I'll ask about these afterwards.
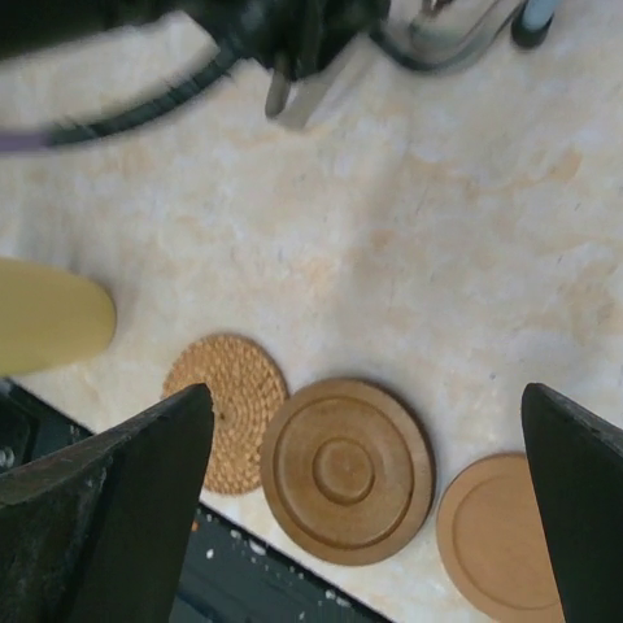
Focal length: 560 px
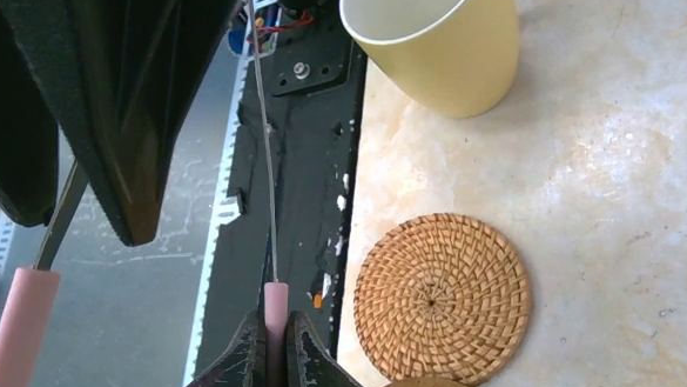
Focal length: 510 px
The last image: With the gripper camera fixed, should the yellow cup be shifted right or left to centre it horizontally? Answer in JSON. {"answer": "left"}
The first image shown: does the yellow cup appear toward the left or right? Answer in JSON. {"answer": "left"}
